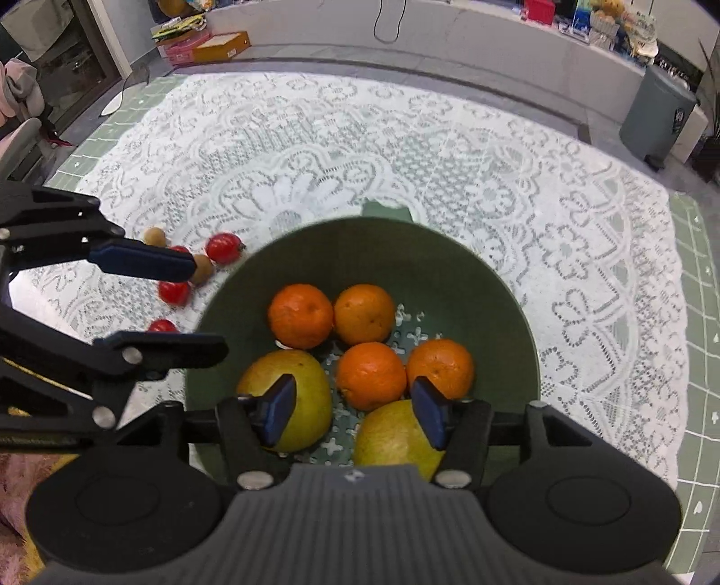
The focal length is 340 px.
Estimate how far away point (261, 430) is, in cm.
9.4
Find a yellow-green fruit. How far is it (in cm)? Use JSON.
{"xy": [311, 419], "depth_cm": 18.7}
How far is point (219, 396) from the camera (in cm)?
19.0
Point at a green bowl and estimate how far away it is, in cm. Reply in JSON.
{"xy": [446, 293], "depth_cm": 22.2}
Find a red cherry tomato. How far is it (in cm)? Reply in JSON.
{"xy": [223, 248], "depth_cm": 28.2}
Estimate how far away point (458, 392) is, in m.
0.20
